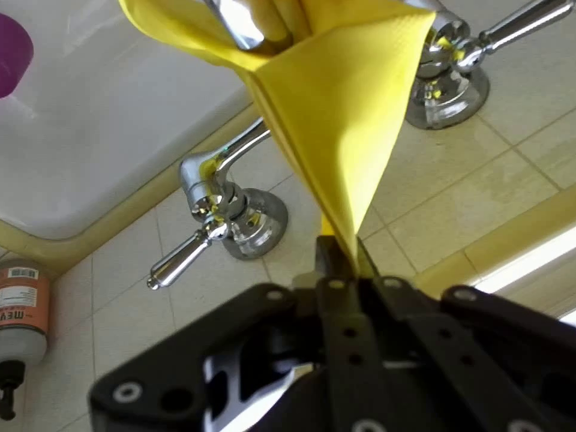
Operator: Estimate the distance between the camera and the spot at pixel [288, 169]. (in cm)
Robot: 44.2 centimetres
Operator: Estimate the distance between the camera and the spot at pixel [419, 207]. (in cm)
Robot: 35.3 centimetres
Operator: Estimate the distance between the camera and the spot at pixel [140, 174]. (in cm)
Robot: 52.2 centimetres
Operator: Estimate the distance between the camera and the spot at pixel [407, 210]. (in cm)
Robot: 35.6 centimetres
